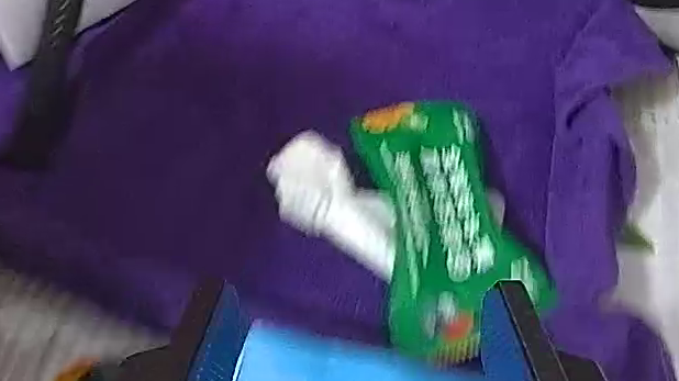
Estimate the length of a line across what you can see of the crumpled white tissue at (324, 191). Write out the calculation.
Real size ≈ 5.4 cm
Opposite edges: (271, 159), (392, 233)
Size in the image = √((392 - 271)² + (233 - 159)²) = 142 px
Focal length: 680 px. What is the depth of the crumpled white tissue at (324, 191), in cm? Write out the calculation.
Depth = focal length · real size / size in the image = 680 · 5.4 / 142 = 25.9 cm
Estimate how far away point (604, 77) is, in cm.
26.6
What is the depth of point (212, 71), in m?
0.32
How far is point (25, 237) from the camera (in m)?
0.23
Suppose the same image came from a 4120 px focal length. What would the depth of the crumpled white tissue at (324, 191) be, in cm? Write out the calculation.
Depth = focal length · real size / size in the image = 4120 · 5.4 / 142 = 156.7 cm
